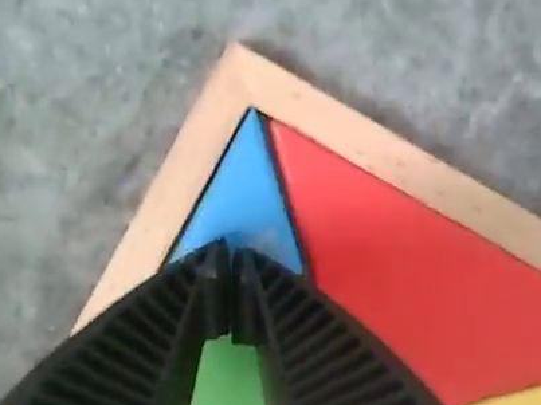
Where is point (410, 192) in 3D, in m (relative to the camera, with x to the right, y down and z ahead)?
(0.029, -0.002, 0.128)

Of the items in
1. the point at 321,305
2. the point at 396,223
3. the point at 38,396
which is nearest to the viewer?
the point at 38,396

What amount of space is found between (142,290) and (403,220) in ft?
0.183

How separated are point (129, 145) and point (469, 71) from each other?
7.3 centimetres

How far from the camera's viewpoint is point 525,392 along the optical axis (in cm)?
13.9

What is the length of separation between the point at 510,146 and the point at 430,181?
20 millimetres

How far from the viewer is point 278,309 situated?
0.109 m

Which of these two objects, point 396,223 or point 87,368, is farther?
point 396,223

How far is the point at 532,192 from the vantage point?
13.4 centimetres

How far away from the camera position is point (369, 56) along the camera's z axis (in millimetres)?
127

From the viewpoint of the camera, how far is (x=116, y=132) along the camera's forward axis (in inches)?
5.04

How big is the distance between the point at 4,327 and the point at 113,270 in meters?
0.029

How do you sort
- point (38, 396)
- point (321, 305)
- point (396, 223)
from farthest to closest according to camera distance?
point (396, 223), point (321, 305), point (38, 396)

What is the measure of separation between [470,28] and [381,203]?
4.1cm

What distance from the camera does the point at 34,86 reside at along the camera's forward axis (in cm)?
12.6

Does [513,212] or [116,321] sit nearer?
[116,321]

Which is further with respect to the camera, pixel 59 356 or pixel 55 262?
pixel 55 262

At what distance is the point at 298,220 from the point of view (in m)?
0.130

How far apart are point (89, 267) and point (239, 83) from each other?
2.07 inches

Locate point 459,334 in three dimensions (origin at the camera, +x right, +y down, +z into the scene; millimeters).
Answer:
(41, 28, 136)

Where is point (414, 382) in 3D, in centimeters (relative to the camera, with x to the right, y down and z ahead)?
(2.1, 2.6, 9.1)

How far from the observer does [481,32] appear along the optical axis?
126 mm

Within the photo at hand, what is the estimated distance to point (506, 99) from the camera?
13.0 centimetres
